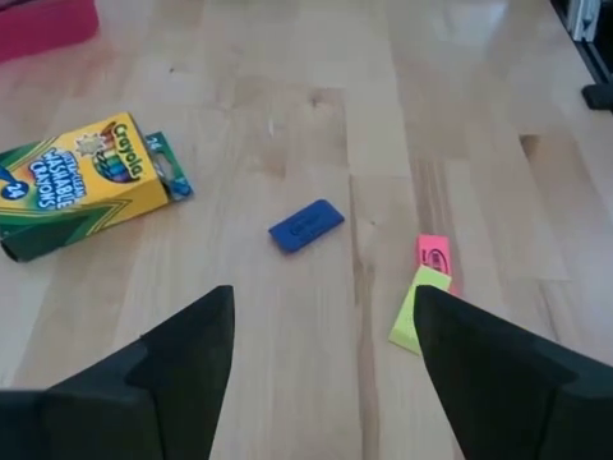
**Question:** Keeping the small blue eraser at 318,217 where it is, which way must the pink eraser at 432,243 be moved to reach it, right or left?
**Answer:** left

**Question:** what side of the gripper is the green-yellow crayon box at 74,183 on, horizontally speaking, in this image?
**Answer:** left

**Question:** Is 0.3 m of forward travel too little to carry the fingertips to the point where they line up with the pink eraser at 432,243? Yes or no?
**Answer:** No

